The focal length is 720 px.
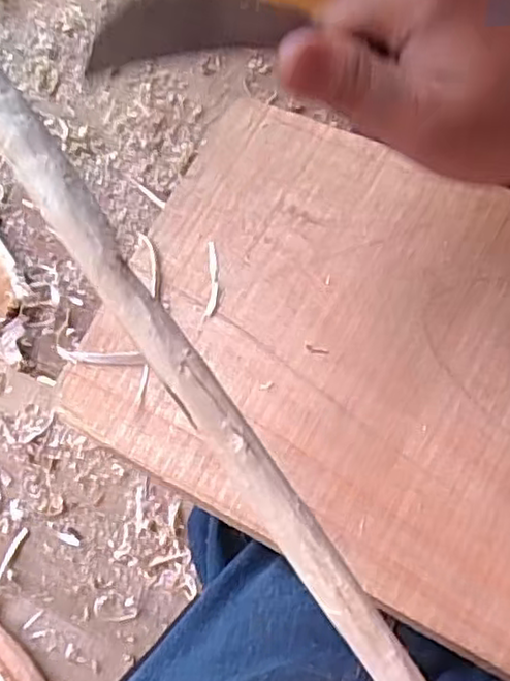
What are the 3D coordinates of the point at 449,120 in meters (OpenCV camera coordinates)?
(0.061, -0.068, 0.242)

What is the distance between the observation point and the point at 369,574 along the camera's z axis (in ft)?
0.958

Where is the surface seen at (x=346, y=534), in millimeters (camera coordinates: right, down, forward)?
(38, 82, 297)

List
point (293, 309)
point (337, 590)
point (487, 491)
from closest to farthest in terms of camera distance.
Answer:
point (337, 590) → point (487, 491) → point (293, 309)

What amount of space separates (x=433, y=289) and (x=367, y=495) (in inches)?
3.98

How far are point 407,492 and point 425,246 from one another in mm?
118

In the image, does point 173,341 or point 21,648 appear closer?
point 173,341

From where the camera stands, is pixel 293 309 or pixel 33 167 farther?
pixel 293 309

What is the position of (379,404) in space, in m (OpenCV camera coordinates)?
(0.054, 0.030, 0.321)

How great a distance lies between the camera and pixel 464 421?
31.5 cm

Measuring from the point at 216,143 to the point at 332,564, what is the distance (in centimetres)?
25.0

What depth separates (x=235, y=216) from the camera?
36.4cm

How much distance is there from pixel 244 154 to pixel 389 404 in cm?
15.2

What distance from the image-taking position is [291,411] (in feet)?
1.058

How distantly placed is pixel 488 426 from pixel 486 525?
0.043 meters

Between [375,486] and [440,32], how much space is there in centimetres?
17.1

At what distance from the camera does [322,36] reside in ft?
0.752

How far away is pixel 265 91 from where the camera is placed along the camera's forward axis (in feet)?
1.935

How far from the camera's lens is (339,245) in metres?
0.356

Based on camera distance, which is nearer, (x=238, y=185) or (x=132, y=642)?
(x=238, y=185)

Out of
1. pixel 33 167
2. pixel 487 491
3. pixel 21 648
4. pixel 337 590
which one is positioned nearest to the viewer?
pixel 33 167

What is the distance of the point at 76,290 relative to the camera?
52.8cm

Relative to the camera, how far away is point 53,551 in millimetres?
473
